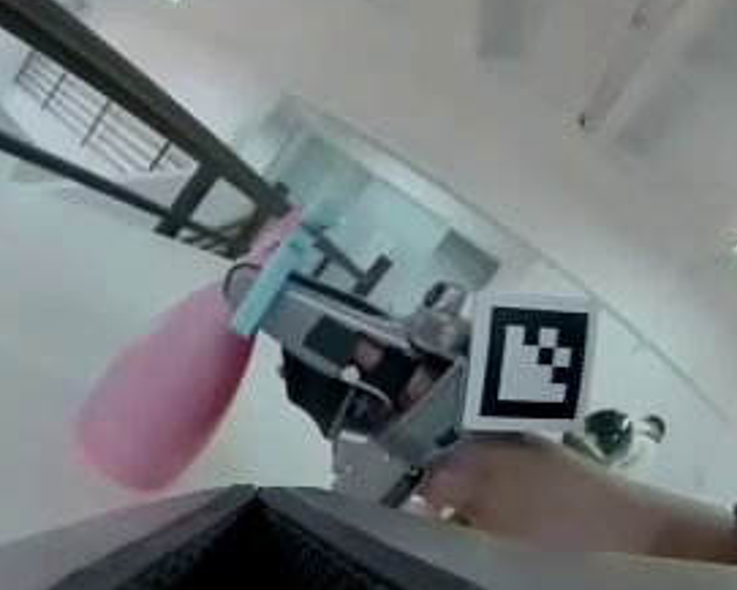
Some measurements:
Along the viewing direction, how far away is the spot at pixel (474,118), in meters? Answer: 4.20
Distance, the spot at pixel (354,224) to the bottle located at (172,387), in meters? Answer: 6.13
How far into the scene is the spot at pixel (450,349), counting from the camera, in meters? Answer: 0.22
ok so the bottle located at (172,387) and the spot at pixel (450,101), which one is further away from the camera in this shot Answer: spot at pixel (450,101)
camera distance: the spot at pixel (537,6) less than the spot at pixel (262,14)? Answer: yes
